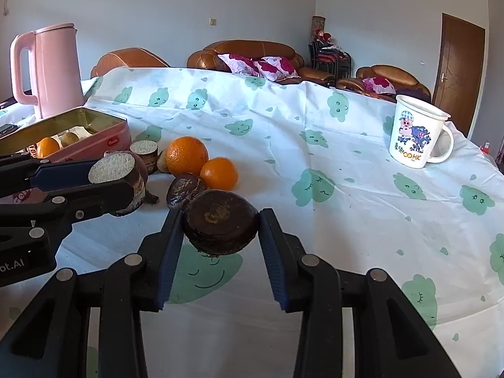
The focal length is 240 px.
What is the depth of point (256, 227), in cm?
10.8
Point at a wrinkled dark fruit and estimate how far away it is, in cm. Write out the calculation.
Location: (185, 190)
Edge pixels: (167, 203), (198, 176)
Size in the image = sqrt((198 - 167)^2 + (203 - 176)^2) = 41 px
True size ≈ 3.6 cm
Depth = focal length * true size / size in the image = 240 * 3.6 / 41 = 21.1 cm
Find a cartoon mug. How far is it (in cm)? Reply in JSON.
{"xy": [416, 132], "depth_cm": 25.6}
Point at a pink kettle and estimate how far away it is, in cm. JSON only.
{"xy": [53, 70], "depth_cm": 40.9}
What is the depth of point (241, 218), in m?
0.11
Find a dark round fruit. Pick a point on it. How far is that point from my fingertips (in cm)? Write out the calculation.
Where the fingertips would meet: pixel (221, 219), depth ≈ 12.9 cm
Dark round fruit: pixel (219, 222), depth ≈ 10.6 cm
Forward = object depth - fingertip depth = 10.6 - 12.9 = -2.3 cm
Right of the fingertips ≈ -0.1 cm
Down from the fingertips ≈ -0.5 cm
Total distance = sqrt(forward^2 + right^2 + down^2) = sqrt((-2.3)^2 + (-0.1)^2 + (-0.5)^2) = 2.4 cm
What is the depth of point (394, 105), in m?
0.38
